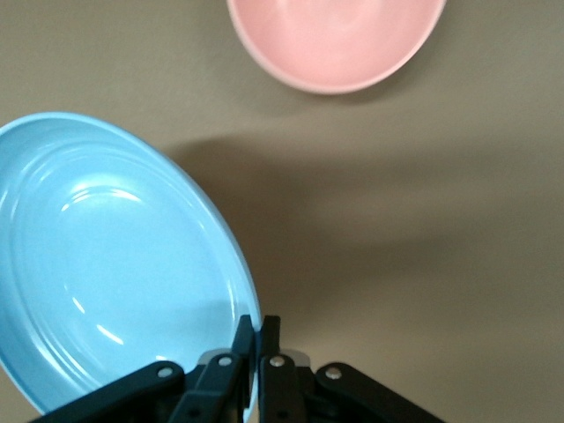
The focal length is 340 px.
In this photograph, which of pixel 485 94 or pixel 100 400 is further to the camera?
pixel 485 94

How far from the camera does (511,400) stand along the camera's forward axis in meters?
0.32

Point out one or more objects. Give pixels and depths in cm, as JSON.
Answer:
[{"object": "blue plate", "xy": [107, 264], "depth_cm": 16.0}]

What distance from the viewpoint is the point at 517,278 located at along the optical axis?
0.29 meters

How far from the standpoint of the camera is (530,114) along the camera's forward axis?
261 millimetres

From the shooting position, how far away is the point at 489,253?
0.29 meters

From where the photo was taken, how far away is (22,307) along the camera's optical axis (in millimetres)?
167

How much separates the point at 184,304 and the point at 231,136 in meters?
0.17

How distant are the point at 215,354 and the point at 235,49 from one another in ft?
0.76

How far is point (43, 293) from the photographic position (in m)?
0.17

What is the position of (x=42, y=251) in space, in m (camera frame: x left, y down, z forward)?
(0.116, 0.019, 0.163)

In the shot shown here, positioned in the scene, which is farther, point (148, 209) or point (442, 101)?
point (442, 101)

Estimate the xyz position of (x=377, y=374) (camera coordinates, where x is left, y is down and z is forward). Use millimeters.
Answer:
(-90, 157, 328)

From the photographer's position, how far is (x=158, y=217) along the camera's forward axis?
0.15 meters

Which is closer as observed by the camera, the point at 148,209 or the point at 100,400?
the point at 100,400

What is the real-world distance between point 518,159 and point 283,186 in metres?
0.19

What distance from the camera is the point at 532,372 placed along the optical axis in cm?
31.5

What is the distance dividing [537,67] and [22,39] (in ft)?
1.34
